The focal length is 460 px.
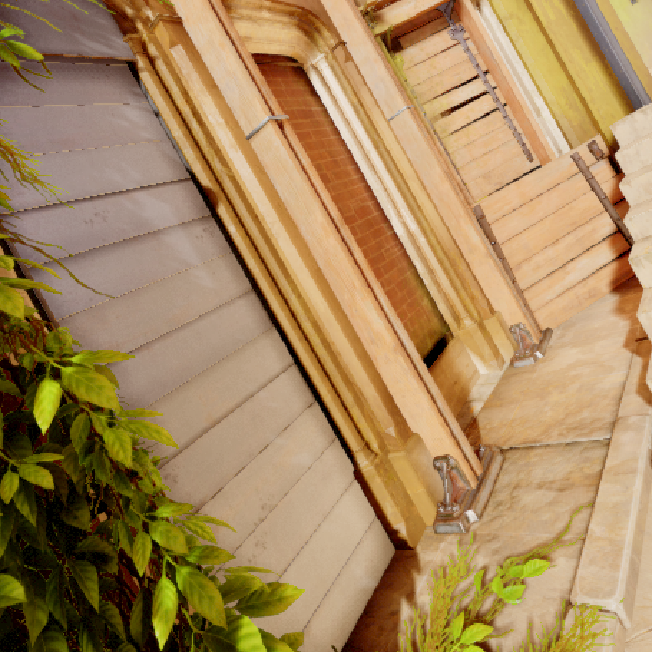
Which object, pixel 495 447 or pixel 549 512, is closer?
pixel 549 512

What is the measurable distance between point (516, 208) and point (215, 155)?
12.2 feet

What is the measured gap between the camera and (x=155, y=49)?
2.79m

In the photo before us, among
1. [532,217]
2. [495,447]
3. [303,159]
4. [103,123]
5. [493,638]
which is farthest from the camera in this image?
[532,217]

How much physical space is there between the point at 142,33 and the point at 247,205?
1318mm

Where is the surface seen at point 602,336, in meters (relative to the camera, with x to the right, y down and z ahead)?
(2.55, 0.07, 4.33)

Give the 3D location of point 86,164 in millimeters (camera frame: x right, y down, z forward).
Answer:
(-1309, -890, 2392)

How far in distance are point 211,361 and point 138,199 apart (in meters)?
1.02

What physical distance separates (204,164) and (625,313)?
4.15 meters

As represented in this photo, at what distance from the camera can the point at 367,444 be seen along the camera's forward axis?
10.3ft

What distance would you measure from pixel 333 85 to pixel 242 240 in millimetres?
2521

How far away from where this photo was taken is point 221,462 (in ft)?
8.08

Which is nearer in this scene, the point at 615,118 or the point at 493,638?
the point at 493,638

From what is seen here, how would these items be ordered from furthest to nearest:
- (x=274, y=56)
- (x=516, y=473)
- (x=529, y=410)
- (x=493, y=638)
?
(x=274, y=56) → (x=529, y=410) → (x=516, y=473) → (x=493, y=638)

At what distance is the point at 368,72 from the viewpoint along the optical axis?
4.50 m

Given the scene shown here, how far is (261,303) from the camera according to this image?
299 cm

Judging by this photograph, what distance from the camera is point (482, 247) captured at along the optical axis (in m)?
4.65

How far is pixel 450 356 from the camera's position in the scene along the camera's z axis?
14.9 ft

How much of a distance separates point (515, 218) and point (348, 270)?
2.85 m

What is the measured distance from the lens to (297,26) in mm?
4242

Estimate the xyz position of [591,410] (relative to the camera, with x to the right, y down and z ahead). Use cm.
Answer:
(187, 58, 338)

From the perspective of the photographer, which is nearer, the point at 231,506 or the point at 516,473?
the point at 231,506

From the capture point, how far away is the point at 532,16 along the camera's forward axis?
4980 millimetres
